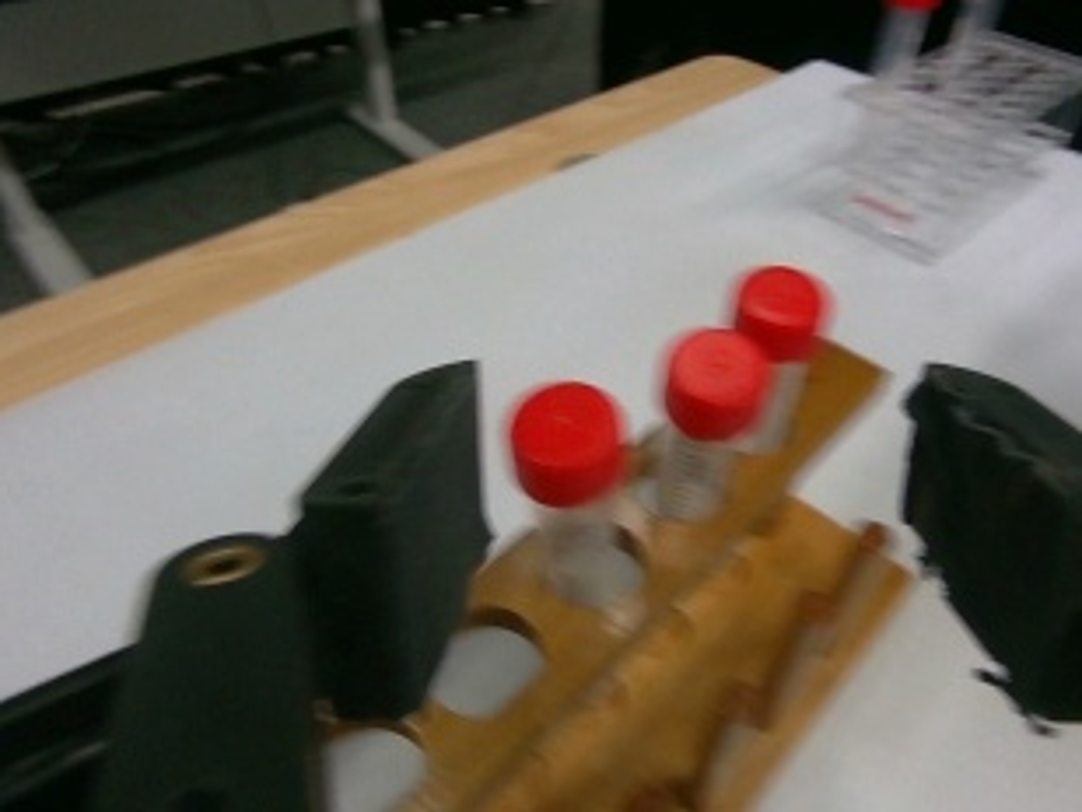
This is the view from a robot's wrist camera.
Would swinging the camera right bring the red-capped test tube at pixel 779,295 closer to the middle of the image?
yes
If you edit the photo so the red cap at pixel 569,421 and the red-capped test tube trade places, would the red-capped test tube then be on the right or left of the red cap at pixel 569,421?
left
